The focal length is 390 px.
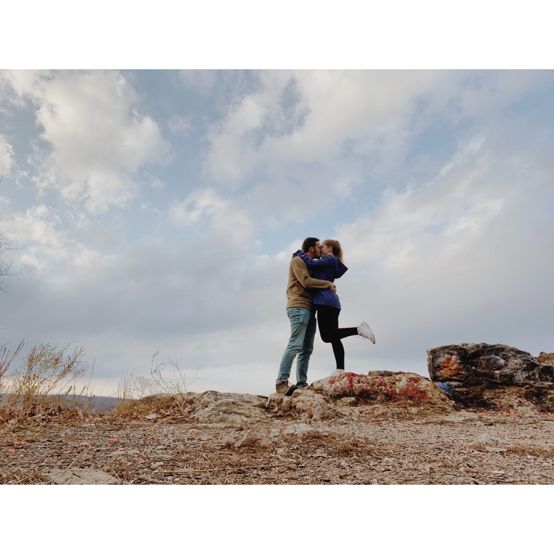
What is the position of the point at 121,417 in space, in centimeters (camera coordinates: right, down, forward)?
(-230, 207, 575)

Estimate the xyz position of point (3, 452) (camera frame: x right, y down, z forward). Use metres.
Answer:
(-2.33, 1.49, 3.30)

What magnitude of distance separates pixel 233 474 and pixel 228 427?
1937 millimetres

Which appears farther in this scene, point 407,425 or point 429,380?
point 429,380

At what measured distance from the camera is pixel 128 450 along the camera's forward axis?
3.36 metres

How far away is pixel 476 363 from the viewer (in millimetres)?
7129

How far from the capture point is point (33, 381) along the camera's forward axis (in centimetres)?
554

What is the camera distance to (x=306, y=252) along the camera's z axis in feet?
21.9

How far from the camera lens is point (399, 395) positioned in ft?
21.5

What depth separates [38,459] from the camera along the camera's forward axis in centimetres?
312

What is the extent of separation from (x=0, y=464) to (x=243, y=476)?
193 cm

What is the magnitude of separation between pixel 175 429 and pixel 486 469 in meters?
3.20

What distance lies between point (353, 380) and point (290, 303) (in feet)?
5.87

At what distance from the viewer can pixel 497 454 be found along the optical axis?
3.37 meters

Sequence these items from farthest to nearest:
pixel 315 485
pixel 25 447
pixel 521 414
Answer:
pixel 521 414
pixel 25 447
pixel 315 485

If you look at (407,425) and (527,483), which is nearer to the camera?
(527,483)

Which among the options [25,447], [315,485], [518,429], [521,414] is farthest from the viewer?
[521,414]

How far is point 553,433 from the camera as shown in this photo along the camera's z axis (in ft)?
15.1

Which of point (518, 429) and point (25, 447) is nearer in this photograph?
point (25, 447)

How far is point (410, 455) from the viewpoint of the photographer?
3.26 meters

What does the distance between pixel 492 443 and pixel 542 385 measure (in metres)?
3.85

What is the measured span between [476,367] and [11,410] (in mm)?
7313

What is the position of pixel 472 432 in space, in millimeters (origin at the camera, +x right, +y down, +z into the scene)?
(2204, 1757, 4391)
